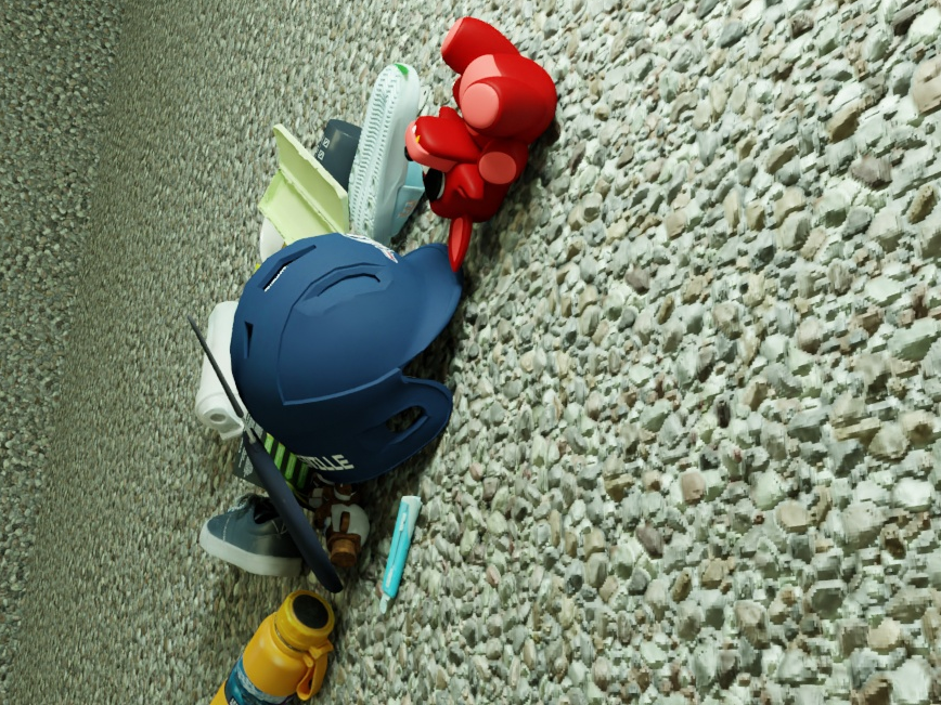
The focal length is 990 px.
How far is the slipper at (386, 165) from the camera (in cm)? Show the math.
Opposite edges: (412, 67), (374, 239)
True span parallel to the image plane: about 20.0 cm
Span in the image = sqrt((412 - 374)^2 + (239 - 67)^2) = 176 px
Depth = focal length * true span / span in the image = 990 * 20.0 / 176 = 112.5 cm
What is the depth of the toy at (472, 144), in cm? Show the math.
Opposite edges: (554, 83), (449, 261)
True span parallel to the image plane: about 19.8 cm
Span in the image = sqrt((554 - 449)^2 + (261 - 83)^2) = 207 px
Depth = focal length * true span / span in the image = 990 * 19.8 / 207 = 94.7 cm
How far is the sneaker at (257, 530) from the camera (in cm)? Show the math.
Opposite edges: (198, 541), (293, 541)
True span parallel to the image plane: about 12.1 cm
Span in the image = 293 - 198 = 95 px
Depth = focal length * true span / span in the image = 990 * 12.1 / 95 = 126.1 cm
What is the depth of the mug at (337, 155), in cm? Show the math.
Opposite edges: (356, 125), (342, 187)
True span parallel to the image plane: about 8.3 cm
Span in the image = sqrt((356 - 342)^2 + (187 - 125)^2) = 64 px
Depth = focal length * true span / span in the image = 990 * 8.3 / 64 = 128.4 cm
